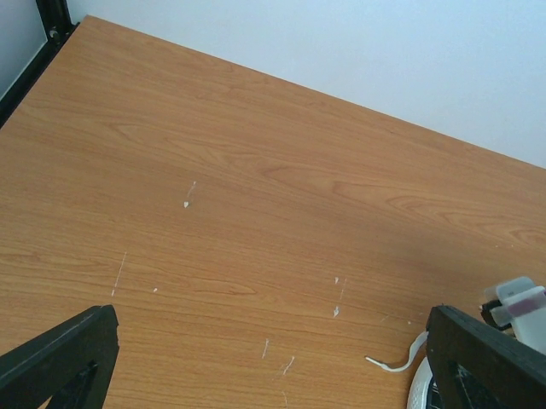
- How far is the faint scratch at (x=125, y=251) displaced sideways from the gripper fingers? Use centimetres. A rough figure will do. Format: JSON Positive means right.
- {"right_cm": -16}
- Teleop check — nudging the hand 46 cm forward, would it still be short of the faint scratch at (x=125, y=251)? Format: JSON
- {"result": false}
